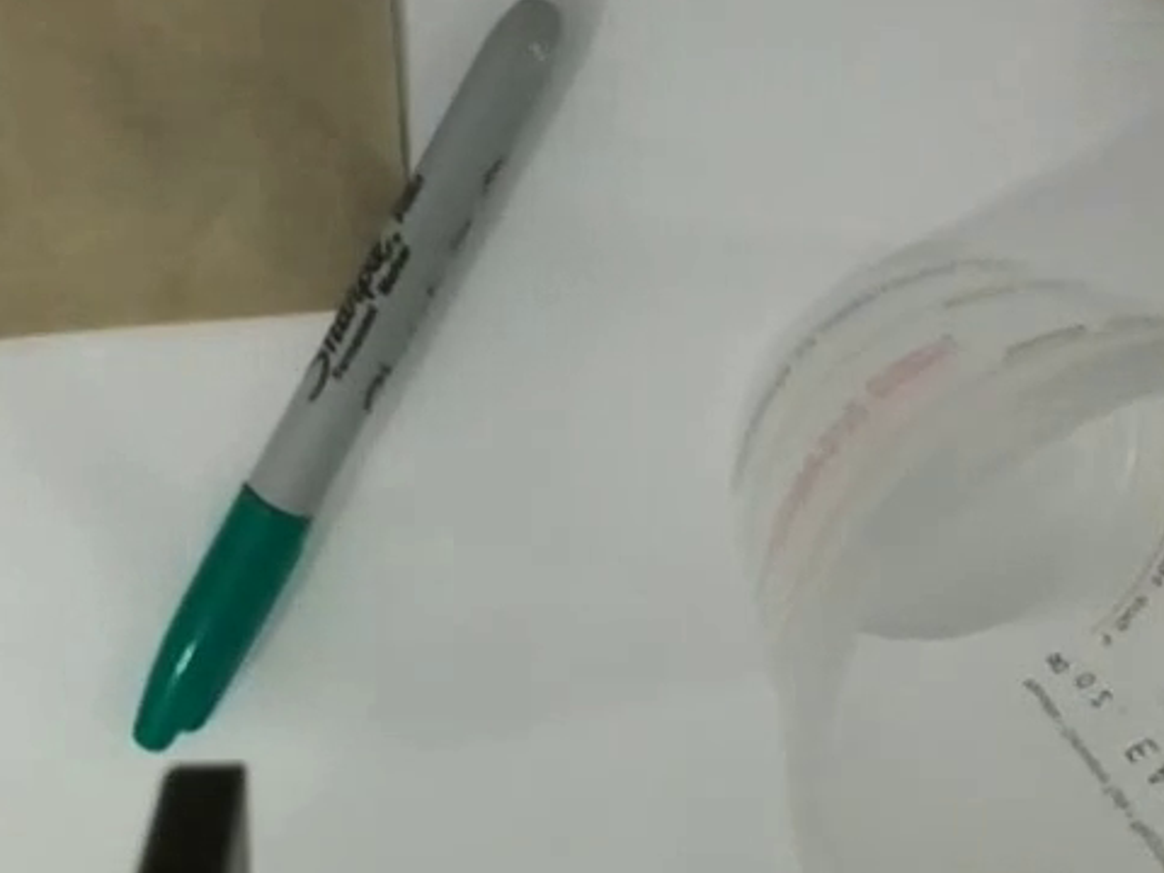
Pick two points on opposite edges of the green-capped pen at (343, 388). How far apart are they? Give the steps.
True span ~ 13.6 cm
Edge pixels: (148, 751), (554, 0)
Apparent span = sqrt((554 - 148)**2 + (751 - 0)**2) = 854 px
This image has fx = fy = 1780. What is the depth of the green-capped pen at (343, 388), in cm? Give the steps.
Depth = focal length * true span / apparent span = 1780 * 13.6 / 854 = 28.3 cm
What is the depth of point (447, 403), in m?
0.29
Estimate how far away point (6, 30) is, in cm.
26.1
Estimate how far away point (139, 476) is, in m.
0.29
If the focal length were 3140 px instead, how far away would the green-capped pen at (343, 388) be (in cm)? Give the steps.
Depth = focal length * true span / apparent span = 3140 * 13.6 / 854 = 50.0 cm
